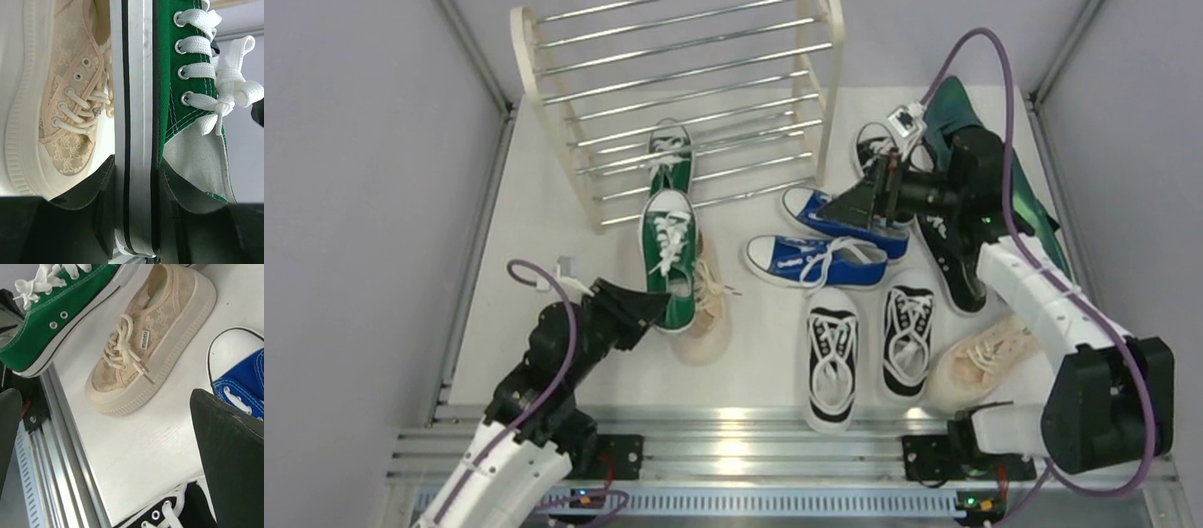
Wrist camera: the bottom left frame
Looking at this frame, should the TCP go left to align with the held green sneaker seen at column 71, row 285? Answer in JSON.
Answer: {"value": true}
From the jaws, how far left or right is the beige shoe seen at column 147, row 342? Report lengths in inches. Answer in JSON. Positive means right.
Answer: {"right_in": 2.0}
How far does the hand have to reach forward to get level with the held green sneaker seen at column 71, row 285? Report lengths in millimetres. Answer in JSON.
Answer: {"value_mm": 194}
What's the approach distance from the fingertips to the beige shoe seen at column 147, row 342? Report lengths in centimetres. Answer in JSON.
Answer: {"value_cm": 18.6}
